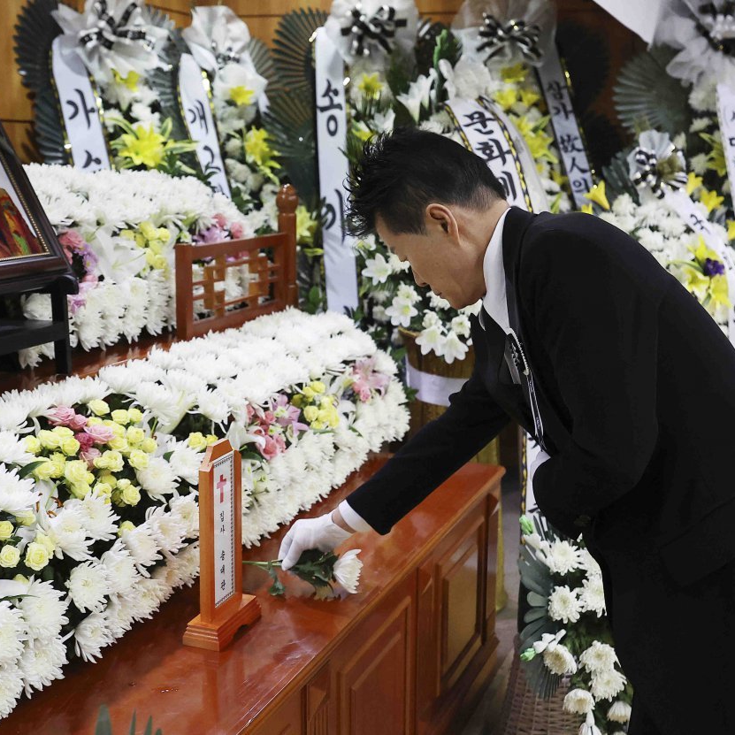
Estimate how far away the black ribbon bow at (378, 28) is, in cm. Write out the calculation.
Endpoints: (341, 27), (406, 27)
True span ≈ 22.7 cm
Span in the image = 406 - 341 = 65 px
Focal length ≈ 970 px
Depth = focal length · true span / span in the image = 970 · 22.7 / 65 = 338.8 cm
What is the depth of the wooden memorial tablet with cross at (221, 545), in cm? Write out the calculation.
Endpoints: (229, 441), (209, 650)
True span ≈ 34.7 cm
Span in the image = √((229 - 209)² + (650 - 441)²) = 210 px
Depth = focal length · true span / span in the image = 970 · 34.7 / 210 = 160.3 cm
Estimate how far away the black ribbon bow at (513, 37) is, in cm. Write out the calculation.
Endpoints: (477, 34), (540, 34)
True span ≈ 22.4 cm
Span in the image = 540 - 477 = 63 px
Depth = focal length · true span / span in the image = 970 · 22.4 / 63 = 344.9 cm
